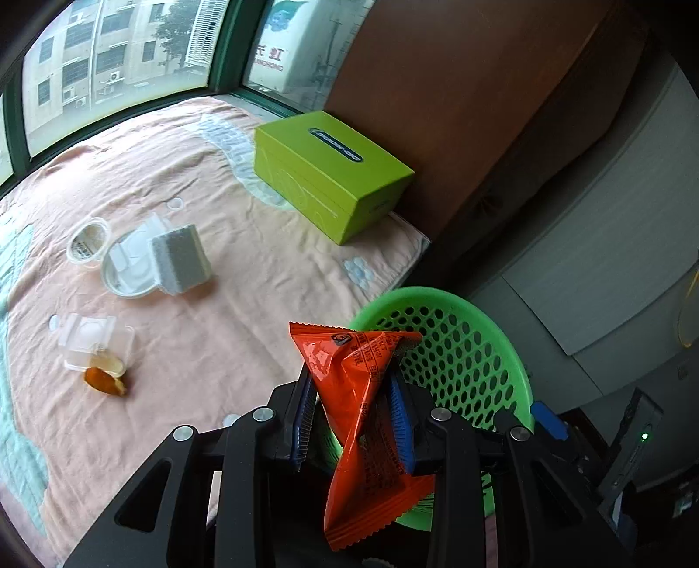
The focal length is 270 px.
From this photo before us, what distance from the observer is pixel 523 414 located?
0.268 m

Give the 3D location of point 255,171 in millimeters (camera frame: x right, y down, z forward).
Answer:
(-154, -207, 389)

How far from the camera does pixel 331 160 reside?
1.040 feet

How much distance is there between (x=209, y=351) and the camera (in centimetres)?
23.0

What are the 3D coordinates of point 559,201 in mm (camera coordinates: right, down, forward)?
(503, -229, 465)

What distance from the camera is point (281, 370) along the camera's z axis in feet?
0.811

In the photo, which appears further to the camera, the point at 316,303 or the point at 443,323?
the point at 443,323

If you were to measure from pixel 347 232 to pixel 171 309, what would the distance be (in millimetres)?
238

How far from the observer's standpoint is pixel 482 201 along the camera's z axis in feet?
2.075

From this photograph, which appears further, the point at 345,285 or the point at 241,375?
the point at 345,285

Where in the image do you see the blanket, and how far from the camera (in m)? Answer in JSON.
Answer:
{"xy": [245, 284], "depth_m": 0.282}

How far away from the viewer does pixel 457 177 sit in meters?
0.359

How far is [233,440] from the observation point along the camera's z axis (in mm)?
63

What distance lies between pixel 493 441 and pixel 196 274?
273 millimetres

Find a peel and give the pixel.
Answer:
(102,381)

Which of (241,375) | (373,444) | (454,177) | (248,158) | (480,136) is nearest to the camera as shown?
(373,444)

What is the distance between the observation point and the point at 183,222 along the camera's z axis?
294 mm

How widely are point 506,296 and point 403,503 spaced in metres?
0.715

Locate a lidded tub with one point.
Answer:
(94,341)

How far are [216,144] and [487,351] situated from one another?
57.9 cm
